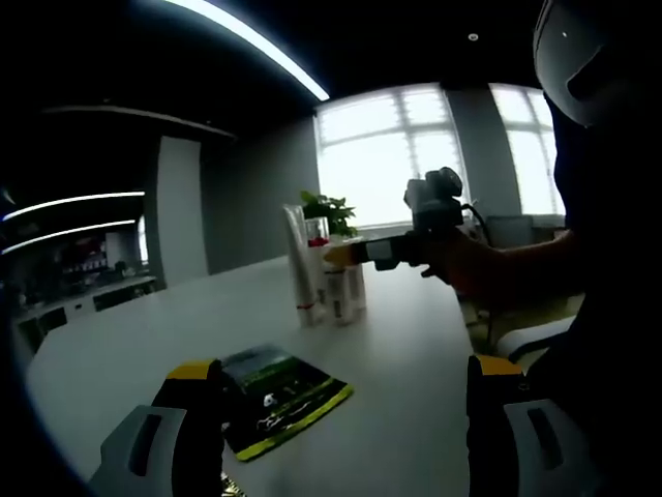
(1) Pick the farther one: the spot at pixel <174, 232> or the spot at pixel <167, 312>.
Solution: The spot at pixel <174, 232>.
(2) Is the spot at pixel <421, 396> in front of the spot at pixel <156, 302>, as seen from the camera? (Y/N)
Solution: Y.
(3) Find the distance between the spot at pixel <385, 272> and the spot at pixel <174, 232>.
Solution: 2.677 m.
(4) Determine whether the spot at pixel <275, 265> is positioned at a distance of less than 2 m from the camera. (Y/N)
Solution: Y.
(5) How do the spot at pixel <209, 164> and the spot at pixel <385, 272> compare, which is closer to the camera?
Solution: The spot at pixel <385, 272>.
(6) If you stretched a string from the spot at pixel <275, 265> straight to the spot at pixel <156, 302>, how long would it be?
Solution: 0.653 m.
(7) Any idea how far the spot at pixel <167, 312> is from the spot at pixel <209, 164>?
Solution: 3.396 m.
